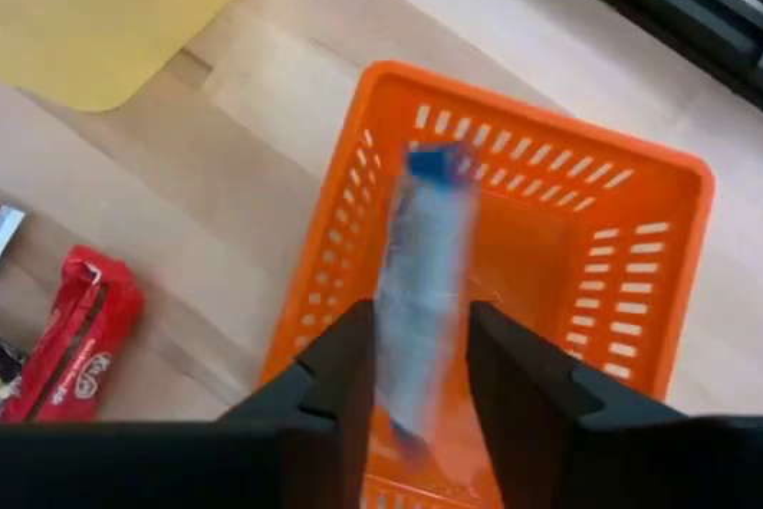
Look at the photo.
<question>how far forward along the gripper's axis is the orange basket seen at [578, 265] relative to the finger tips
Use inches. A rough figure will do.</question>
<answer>Something like 3 inches.</answer>
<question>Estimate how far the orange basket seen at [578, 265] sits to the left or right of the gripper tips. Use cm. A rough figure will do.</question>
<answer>Probably 7 centimeters to the right.</answer>
